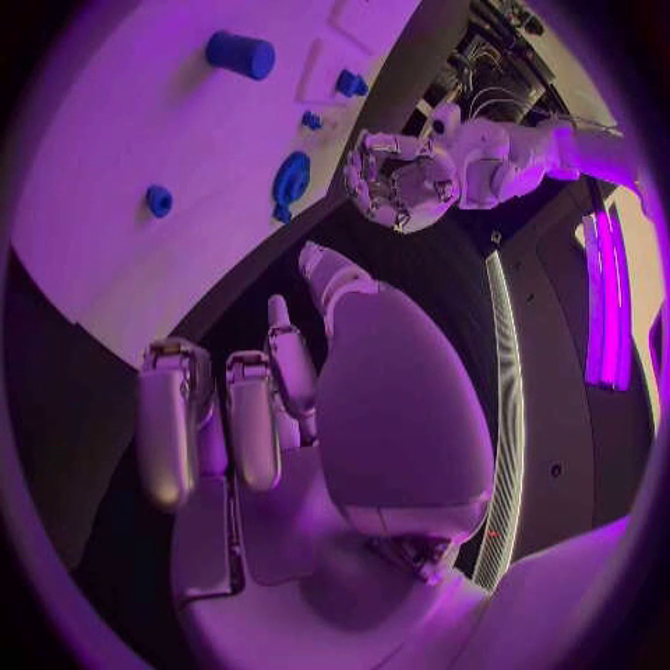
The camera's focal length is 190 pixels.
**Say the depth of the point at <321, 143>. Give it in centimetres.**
20.8 centimetres

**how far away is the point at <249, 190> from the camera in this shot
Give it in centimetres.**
16.1 centimetres

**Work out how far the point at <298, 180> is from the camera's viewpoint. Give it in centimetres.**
20.0 centimetres

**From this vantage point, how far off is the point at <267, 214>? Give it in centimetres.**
21.8 centimetres

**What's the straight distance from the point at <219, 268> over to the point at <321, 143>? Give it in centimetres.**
19.0 centimetres

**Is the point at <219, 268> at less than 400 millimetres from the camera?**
yes

